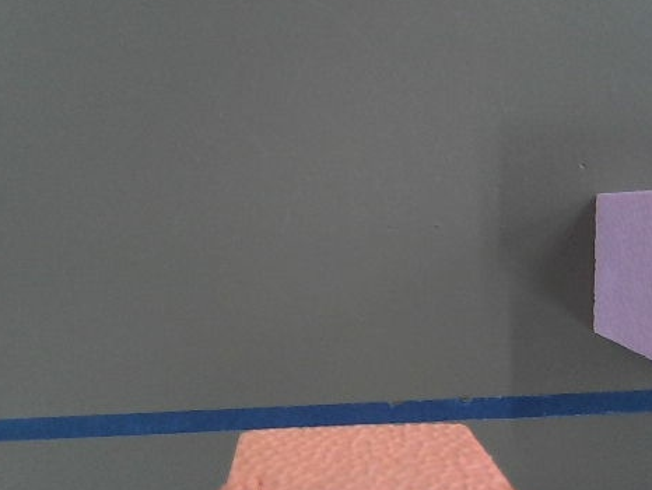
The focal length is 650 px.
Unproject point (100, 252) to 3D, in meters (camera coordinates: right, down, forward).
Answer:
(-0.101, 0.003, 0.289)

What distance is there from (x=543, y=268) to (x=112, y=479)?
8.45 inches

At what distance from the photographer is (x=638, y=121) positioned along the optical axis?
28.1cm

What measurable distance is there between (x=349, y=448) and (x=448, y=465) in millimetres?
20

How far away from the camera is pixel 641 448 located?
288 millimetres

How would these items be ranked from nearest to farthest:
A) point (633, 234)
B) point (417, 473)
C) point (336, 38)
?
1. point (417, 473)
2. point (633, 234)
3. point (336, 38)

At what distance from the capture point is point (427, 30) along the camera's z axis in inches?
11.06

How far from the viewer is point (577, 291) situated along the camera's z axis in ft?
0.935

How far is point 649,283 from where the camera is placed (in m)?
0.233

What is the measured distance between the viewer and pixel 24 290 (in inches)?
11.46

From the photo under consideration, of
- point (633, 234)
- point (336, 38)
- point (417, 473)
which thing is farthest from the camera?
point (336, 38)

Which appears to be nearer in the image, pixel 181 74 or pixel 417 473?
pixel 417 473

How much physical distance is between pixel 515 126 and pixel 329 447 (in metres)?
0.196

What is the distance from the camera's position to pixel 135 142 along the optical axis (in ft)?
0.939

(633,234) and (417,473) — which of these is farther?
(633,234)

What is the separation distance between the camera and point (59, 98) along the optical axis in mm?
286

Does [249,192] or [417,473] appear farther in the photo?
[249,192]

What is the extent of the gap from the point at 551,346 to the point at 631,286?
0.169ft

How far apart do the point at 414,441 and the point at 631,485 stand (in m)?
0.208

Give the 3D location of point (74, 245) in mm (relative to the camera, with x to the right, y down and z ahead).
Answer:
(-112, 0, 289)

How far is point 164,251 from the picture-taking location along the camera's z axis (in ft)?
0.946

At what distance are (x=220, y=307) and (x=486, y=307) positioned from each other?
0.117 m

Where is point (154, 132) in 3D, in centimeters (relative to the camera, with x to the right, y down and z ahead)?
(-7.6, -5.0, 28.6)
